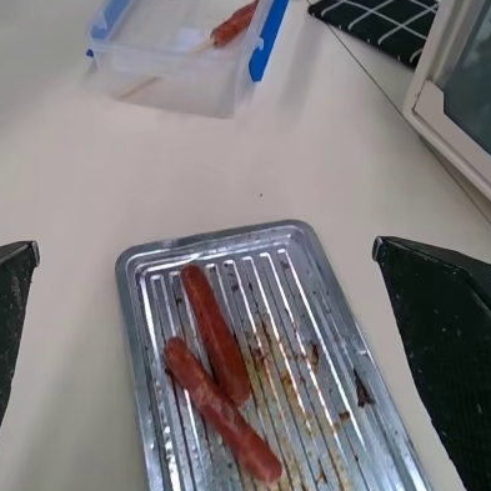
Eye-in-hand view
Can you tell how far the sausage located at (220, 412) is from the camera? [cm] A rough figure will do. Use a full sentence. The distance from the camera to the sausage located at (220, 412) is 26cm.
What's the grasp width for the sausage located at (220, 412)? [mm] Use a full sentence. The real width of the sausage located at (220, 412) is roughly 16mm.
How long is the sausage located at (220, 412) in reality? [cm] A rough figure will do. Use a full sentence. In the real world, the longest dimension of the sausage located at (220, 412) is about 9cm.
